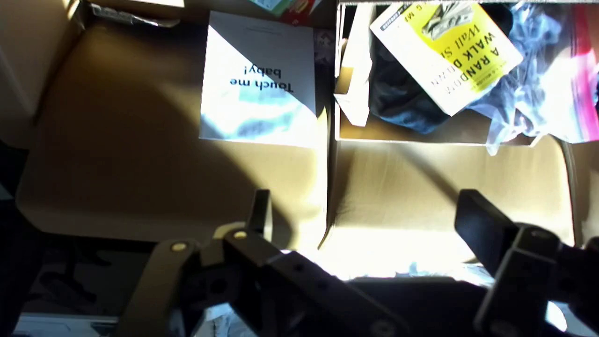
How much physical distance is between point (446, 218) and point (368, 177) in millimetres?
192

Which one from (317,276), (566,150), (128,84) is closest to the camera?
(317,276)

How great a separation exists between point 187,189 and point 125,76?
276 mm

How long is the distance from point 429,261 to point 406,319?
796 mm

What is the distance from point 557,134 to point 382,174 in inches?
12.25

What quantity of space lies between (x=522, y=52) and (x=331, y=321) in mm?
677

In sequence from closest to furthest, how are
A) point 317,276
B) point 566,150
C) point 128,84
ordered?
point 317,276, point 128,84, point 566,150

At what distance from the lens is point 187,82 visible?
715mm

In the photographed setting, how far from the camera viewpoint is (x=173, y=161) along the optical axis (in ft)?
2.210

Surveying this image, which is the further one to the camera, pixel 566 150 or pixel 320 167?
pixel 566 150

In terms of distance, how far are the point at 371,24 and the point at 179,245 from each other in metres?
0.552

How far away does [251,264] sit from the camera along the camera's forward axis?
100 millimetres

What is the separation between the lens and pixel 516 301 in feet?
0.257

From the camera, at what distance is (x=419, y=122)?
0.662 metres

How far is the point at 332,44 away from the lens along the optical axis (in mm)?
776

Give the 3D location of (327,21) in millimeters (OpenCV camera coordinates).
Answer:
(59, -329, 760)

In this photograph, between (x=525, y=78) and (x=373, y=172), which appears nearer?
(x=525, y=78)

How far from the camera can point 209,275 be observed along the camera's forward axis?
0.364 feet

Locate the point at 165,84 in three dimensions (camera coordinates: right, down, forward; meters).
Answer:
(-0.281, -0.175, 0.710)

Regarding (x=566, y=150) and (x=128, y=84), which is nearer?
(x=128, y=84)

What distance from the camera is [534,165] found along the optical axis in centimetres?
80.6

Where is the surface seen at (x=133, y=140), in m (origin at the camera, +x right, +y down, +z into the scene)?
(-0.331, -0.058, 0.677)

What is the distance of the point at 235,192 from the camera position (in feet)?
2.217
